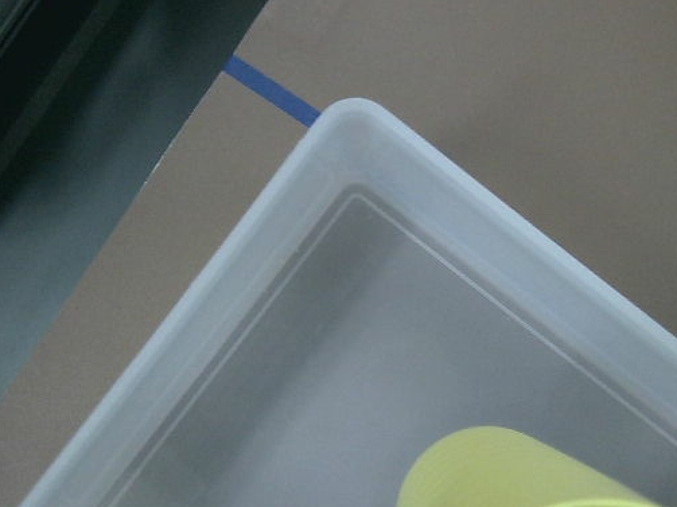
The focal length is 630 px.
- In terms of distance to the camera, which is greater: pixel (327, 480) or pixel (454, 172)?
= pixel (327, 480)
- How far back from the lens is the box at (347, 114), in m? A rough figure will do. Digits only.
= 0.22
- What's the depth to pixel (403, 151), in m? A rough figure will do. Digits only.
= 0.23
- Give me the range from the camera to pixel (552, 304). (in m) A rough figure will do. Digits only.
= 0.29
- Depth to pixel (374, 86), please. (in m) A rough figure will do. Digits only.
= 0.32
- I'd like the distance from the camera to pixel (665, 12). (in m) A rough figure will do. Digits only.
= 0.32
